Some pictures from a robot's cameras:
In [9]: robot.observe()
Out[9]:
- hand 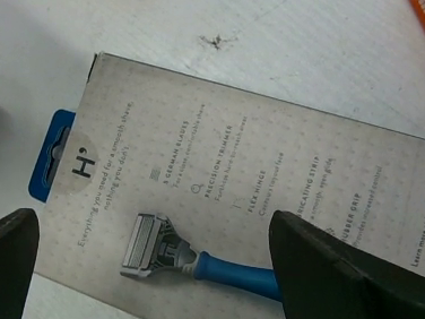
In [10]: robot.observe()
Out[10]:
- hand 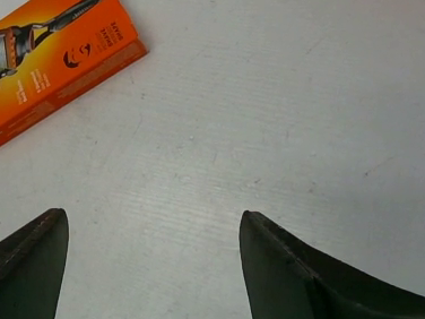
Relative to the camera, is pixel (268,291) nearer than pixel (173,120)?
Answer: Yes
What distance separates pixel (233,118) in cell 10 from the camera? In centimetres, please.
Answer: 33.6 centimeters
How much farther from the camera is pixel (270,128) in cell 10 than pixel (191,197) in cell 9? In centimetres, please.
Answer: 12.6 centimeters
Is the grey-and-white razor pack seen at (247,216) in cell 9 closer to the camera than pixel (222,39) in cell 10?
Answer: Yes
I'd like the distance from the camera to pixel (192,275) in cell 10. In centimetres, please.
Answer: 31.0 centimeters
